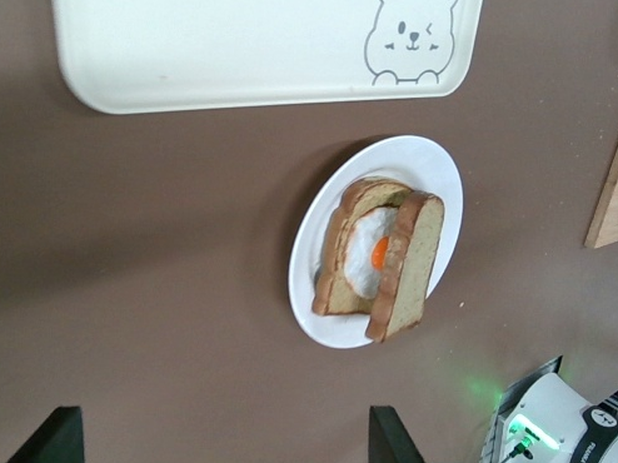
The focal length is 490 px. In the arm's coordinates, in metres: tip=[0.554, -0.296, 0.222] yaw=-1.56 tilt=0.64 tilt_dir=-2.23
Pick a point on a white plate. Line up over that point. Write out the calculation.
White plate: at (177, 18)
Going straight down, the gripper lands at: (80, 203)
Gap right in the image: about 0.084 m
Gap up in the image: about 0.114 m
Image right, in the arm's axes = (cos(yaw), sin(yaw)) = (cos(-1.56), sin(-1.56)) = (0.011, -1.000)
Image up, in the arm's axes = (-sin(yaw), cos(yaw)) = (1.000, 0.011)
Move = gap right * image right + gap up * image up = 0.084 * (0.011, -1.000) + 0.114 * (1.000, 0.011) = (0.115, -0.083) m
Target = tip + move = (0.554, -0.296) + (0.115, -0.083) = (0.669, -0.379) m
Length of the move = sqrt(0.115^2 + (-0.083)^2) = 0.142 m
Already lined up (within 0.02 m)? 0.142 >= 0.02, so no
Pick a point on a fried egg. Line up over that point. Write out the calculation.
Fried egg: at (367, 247)
Going straight down, the gripper lands at: (80, 203)
Gap right in the image: about 0.239 m
Gap up in the image: about -0.087 m
Image right, in the arm's axes = (cos(yaw), sin(yaw)) = (cos(-1.56), sin(-1.56)) = (0.011, -1.000)
Image up, in the arm's axes = (-sin(yaw), cos(yaw)) = (1.000, 0.011)
Move = gap right * image right + gap up * image up = 0.239 * (0.011, -1.000) + (-0.087) * (1.000, 0.011) = (-0.084, -0.240) m
Target = tip + move = (0.554, -0.296) + (-0.084, -0.240) = (0.470, -0.536) m
Length of the move = sqrt((-0.084)^2 + (-0.240)^2) = 0.254 m
Already lined up (within 0.02 m)? 0.254 >= 0.02, so no
